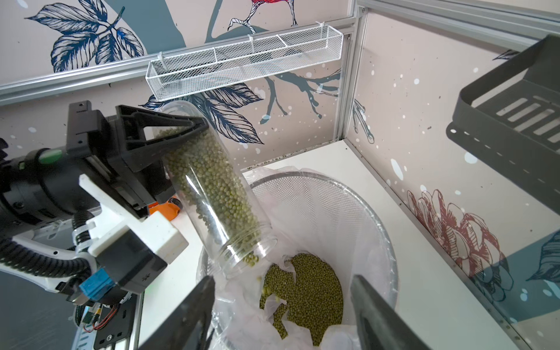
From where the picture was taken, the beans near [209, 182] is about 0.181 m away.
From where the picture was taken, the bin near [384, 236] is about 0.245 m away.
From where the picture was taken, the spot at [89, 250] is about 0.134 m away.
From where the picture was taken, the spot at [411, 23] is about 0.429 m away.
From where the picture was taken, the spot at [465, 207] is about 0.434 m away.
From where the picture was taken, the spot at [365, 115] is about 0.664 m away.
